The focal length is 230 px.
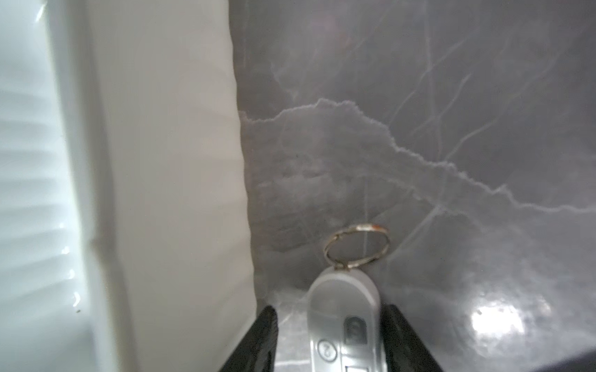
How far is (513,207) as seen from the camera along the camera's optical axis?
71 millimetres

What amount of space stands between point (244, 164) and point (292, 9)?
62mm

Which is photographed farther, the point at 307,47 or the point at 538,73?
the point at 307,47

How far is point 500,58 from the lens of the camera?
68 mm

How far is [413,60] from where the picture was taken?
7.8 cm

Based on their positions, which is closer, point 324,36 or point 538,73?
point 538,73

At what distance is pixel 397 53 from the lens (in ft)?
0.262

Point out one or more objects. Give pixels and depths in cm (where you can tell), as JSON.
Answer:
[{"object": "silver car key", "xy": [343, 343], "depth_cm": 8.6}, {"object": "storage box", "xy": [166, 163]}]

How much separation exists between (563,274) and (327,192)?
8.1 centimetres

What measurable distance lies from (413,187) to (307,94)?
0.053m

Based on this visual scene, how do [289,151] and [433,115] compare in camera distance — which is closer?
[433,115]

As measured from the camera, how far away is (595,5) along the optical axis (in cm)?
5.8

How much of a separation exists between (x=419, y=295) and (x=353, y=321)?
2.7 cm

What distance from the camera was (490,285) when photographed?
7.6 cm

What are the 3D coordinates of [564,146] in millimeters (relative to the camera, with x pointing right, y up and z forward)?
(81, 11, 64)

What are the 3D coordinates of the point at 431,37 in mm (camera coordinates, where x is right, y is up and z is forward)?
(45, 47, 75)

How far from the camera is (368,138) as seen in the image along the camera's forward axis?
87 mm

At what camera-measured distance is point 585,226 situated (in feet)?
0.208
